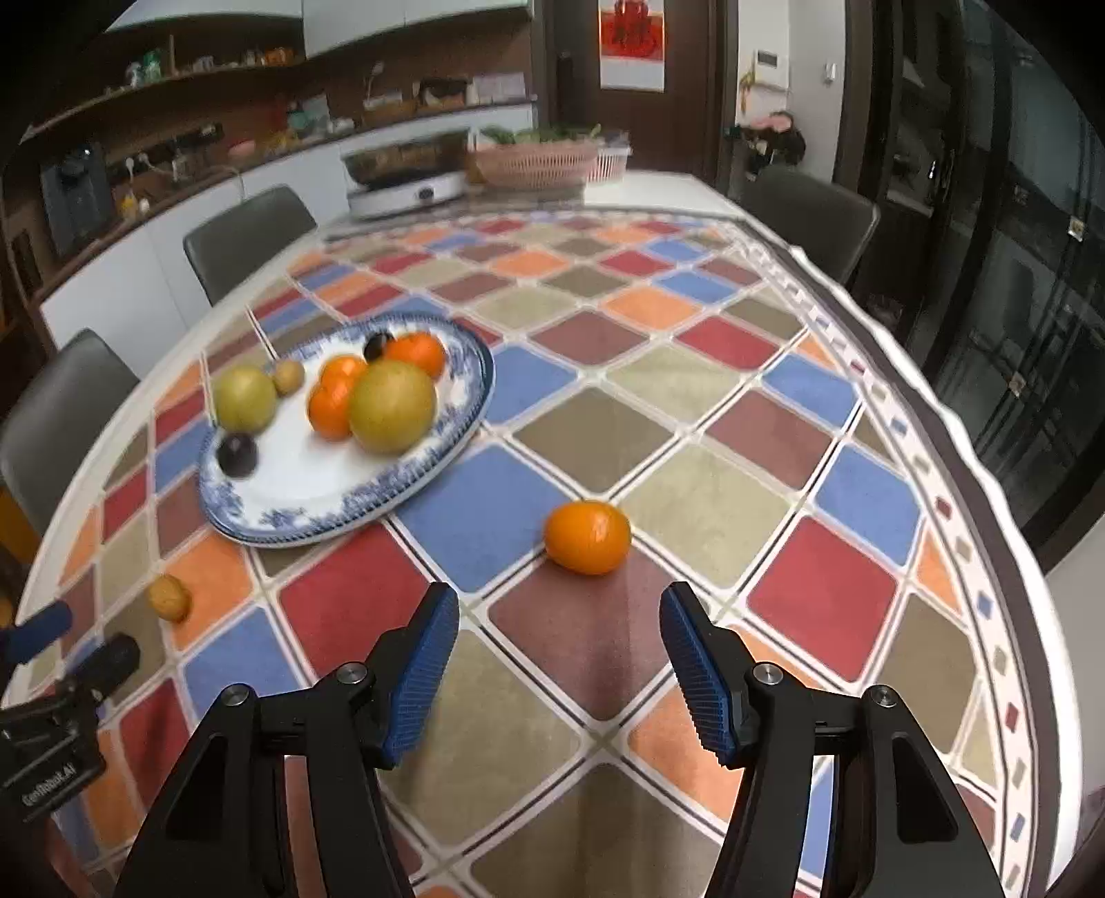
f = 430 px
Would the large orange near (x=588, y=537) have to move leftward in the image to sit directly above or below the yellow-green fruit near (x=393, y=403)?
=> Yes.
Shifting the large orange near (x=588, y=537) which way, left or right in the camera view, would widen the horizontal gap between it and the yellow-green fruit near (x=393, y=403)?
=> Right.
